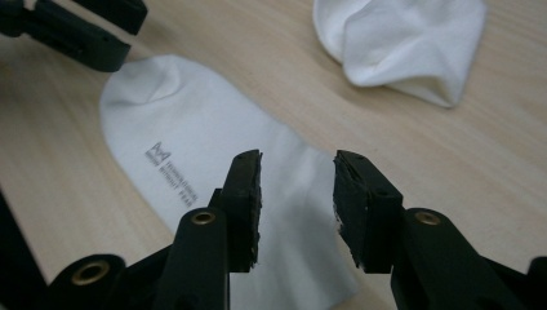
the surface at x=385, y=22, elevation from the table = 2.2 cm
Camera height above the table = 13.9 cm
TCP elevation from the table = 3.5 cm
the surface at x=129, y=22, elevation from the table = 2.8 cm
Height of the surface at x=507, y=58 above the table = 0.0 cm
